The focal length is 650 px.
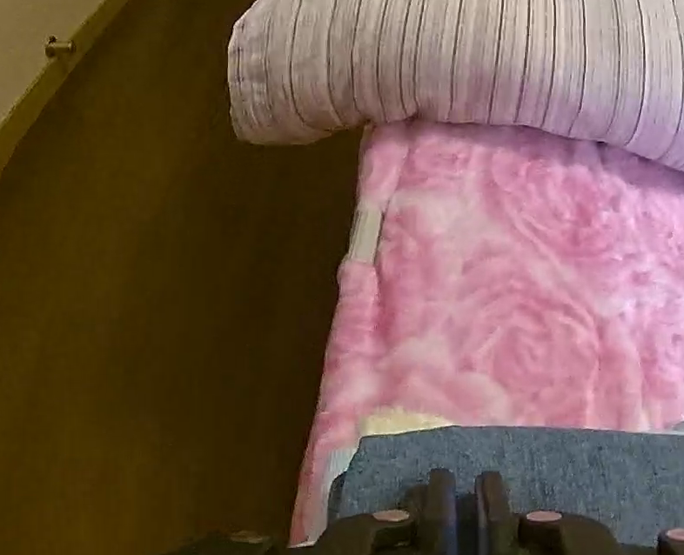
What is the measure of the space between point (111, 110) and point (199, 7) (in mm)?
442

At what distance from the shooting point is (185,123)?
1.275m

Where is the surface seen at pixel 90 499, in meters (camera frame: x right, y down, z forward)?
(-0.363, 0.297, 0.823)

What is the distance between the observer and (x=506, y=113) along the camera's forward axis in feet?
1.441

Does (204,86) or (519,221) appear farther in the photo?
(204,86)

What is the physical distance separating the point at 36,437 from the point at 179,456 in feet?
0.746

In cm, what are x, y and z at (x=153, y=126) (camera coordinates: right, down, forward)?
(-39.2, -30.8, 126.5)

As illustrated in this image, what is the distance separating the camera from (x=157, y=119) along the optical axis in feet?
4.196

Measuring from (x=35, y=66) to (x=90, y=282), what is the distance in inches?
21.21

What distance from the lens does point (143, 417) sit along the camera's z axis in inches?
35.59

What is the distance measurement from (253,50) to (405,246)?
0.191 m

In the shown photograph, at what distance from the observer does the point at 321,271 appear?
1076 mm

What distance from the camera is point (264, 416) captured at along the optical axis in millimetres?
921

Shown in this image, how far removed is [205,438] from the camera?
2.930 feet

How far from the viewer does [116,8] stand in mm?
1477

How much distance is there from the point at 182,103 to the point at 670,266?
1125 millimetres

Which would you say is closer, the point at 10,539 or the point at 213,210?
the point at 10,539

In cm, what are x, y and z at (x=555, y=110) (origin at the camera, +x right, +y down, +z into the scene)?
(14.6, -12.0, 42.6)

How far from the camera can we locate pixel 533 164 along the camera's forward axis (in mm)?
448

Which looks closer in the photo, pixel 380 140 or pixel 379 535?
pixel 379 535

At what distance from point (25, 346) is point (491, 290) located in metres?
0.844

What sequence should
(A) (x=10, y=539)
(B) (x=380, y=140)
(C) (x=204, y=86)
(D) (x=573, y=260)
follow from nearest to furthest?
(D) (x=573, y=260) → (B) (x=380, y=140) → (A) (x=10, y=539) → (C) (x=204, y=86)

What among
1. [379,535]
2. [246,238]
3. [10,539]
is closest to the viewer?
[379,535]
